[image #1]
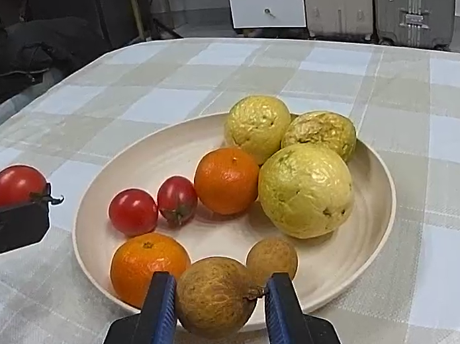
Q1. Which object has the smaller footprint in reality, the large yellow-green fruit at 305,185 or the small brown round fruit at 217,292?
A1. The small brown round fruit.

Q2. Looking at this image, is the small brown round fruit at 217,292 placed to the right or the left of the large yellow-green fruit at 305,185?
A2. Left.

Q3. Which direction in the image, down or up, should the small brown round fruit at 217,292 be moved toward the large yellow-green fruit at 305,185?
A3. Up.

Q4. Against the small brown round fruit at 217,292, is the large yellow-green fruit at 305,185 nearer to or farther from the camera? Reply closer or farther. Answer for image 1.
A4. Farther.

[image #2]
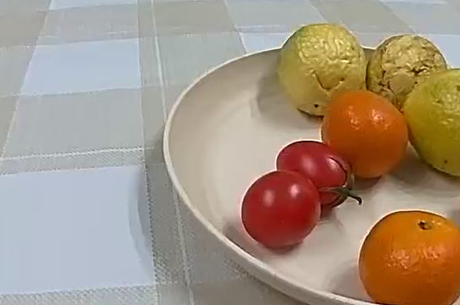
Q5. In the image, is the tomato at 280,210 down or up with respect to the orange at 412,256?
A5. Up.

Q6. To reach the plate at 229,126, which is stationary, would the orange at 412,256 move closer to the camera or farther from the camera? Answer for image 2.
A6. Farther.

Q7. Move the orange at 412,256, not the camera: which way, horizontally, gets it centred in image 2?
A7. Left.

